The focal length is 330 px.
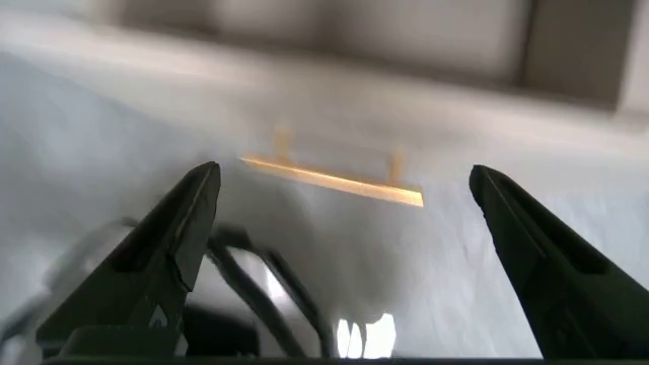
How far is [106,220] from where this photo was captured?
2.422ft

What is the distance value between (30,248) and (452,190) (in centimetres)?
95.6

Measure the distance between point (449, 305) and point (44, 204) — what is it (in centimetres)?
91.2

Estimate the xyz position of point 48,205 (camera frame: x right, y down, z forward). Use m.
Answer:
(-0.631, 0.048, 0.764)

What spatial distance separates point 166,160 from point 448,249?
0.619 m

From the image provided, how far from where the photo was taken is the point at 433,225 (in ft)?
2.156

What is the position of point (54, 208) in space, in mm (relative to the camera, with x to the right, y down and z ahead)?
(-615, 55, 762)

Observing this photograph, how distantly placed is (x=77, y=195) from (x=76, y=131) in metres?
0.146

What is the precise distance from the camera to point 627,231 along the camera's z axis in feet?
2.049

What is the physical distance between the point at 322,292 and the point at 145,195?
17.28 inches

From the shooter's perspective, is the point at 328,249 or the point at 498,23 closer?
the point at 498,23

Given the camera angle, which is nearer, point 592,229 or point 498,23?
point 498,23

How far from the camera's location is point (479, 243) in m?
0.647

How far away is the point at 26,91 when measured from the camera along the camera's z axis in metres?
0.777

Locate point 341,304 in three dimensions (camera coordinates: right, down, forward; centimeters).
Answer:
(3.8, 23.7, 65.5)

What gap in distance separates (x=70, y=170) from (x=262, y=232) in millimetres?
473

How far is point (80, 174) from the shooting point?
29.66 inches

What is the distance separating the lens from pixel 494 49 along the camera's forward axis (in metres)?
0.329

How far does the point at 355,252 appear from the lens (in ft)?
2.178

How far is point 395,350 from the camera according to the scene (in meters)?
0.626
